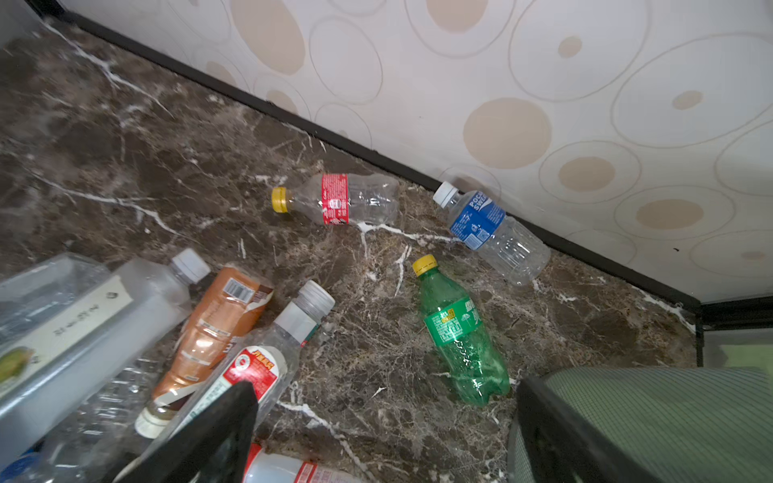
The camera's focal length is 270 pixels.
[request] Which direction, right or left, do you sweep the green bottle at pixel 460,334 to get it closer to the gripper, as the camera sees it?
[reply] Left.
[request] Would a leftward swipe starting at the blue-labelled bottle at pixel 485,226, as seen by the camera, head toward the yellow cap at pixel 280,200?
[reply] Yes.
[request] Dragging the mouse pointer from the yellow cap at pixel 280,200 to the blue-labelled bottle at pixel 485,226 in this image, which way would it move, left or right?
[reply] Right.
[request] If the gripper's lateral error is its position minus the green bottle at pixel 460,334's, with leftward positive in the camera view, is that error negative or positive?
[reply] Positive.
